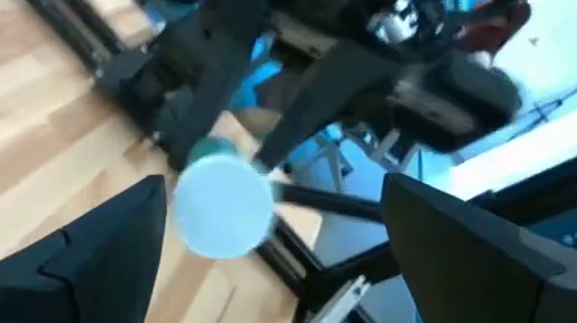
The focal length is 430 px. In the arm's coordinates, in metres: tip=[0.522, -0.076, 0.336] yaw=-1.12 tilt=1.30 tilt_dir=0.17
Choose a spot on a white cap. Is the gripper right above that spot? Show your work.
White cap: at (223, 205)
Where the gripper would land: (263, 200)
Gap right in the image ≈ -0.007 m
Gap up in the image ≈ -0.001 m
Image right, in the arm's axes = (cos(yaw), sin(yaw)) = (cos(-1.12), sin(-1.12)) = (0.436, -0.900)
Image up, in the arm's axes = (-sin(yaw), cos(yaw)) = (0.900, 0.436)
Move = gap right × image right + gap up × image up = -0.007 × (0.436, -0.900) + (-0.001) × (0.900, 0.436) = (-0.004, 0.006) m
Goal = tip + move = (0.522, -0.076) + (-0.004, 0.006) = (0.518, -0.070) m
Distance to move = √((-0.004)² + 0.006²) = 0.007 m
Lined up (within 0.02 m)? 0.007 < 0.02, so yes
